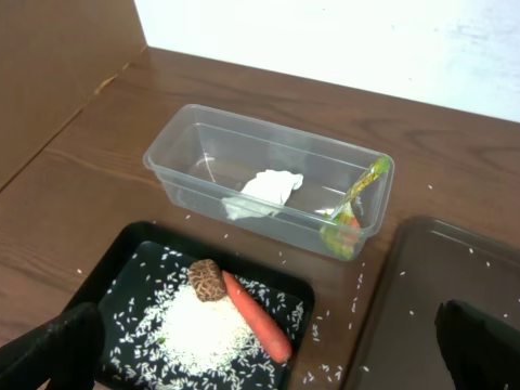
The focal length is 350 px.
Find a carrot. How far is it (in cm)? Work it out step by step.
Location: (271, 336)
Endpoints: (223, 274), (287, 360)
Span in pixels = √((287 - 223)² + (360 - 274)²) = 107 px
Physical span ≈ 13.0 cm
Depth = focal length · physical span / span in pixels = 350 · 13.0 / 107 = 42.5 cm
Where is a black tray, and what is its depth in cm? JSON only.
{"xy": [143, 238], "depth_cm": 49.2}
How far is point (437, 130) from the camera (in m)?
0.629
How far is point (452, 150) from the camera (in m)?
0.602
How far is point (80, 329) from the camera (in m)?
0.084
